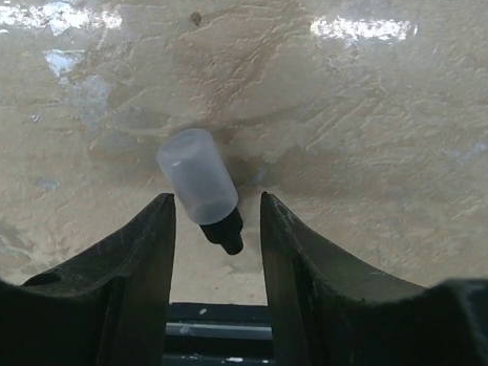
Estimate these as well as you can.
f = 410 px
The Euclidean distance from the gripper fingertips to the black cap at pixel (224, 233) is 0.015 metres.
